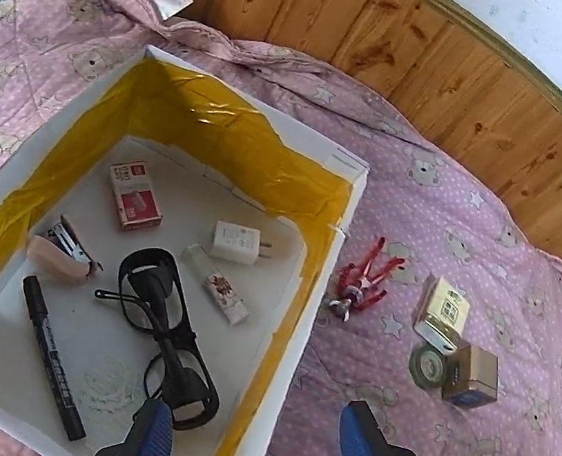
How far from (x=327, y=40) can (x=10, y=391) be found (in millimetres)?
523

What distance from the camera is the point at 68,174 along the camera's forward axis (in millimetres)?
328

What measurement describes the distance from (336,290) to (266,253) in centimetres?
8.2

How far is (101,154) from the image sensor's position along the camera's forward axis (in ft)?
1.252

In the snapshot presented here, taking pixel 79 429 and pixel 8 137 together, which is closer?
pixel 79 429

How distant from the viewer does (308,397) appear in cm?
34.8

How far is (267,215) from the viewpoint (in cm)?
43.9

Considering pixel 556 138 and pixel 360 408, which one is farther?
pixel 556 138

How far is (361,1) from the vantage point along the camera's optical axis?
18.31 inches

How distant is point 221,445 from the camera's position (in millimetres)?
278

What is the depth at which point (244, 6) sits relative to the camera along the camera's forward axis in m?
0.509

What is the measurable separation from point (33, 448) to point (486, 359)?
1.389ft

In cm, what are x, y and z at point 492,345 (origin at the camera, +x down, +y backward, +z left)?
(13.9, -47.5, -27.1)

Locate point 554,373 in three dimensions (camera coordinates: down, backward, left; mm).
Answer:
(193, -502, -408)

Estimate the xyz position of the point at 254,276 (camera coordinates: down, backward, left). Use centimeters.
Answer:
(4.5, -39.2, 2.5)

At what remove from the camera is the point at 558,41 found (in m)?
0.413

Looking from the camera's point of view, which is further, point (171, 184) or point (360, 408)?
point (171, 184)

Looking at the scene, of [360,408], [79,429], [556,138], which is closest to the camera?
[360,408]

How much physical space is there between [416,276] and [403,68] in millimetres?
271

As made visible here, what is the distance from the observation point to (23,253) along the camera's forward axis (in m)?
0.304

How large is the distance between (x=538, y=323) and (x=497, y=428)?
0.207m

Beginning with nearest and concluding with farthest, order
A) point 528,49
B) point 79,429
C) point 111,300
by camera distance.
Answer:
point 79,429
point 111,300
point 528,49

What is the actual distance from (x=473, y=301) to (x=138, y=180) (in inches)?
16.52
